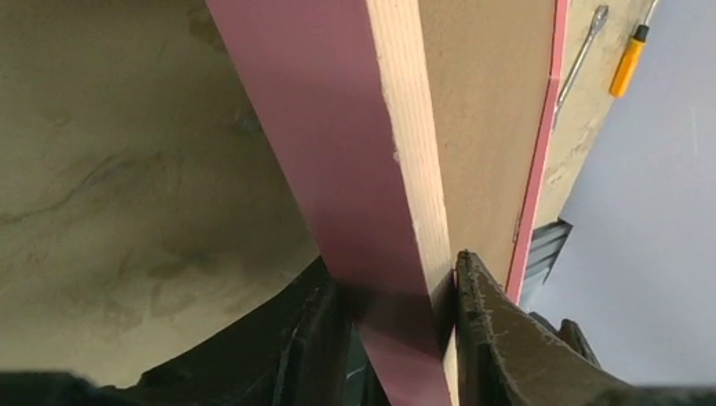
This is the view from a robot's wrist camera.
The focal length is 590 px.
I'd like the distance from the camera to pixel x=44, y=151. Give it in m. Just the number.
0.215

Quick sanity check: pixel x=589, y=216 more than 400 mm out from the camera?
Yes

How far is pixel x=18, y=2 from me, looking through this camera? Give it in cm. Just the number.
18.4

